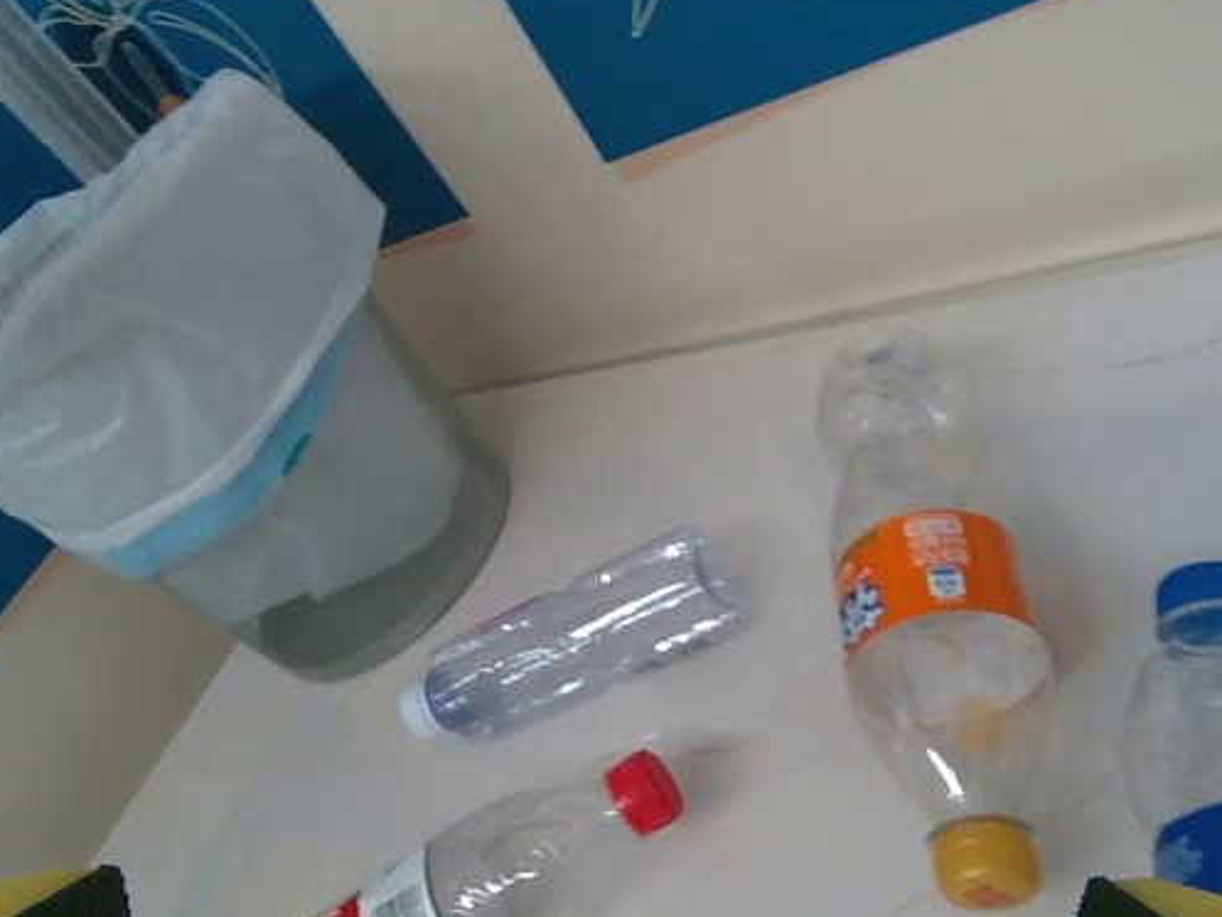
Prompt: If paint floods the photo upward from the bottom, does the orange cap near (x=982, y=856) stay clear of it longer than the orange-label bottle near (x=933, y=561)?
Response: no

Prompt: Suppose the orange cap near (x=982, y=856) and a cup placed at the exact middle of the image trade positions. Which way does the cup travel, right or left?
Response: right

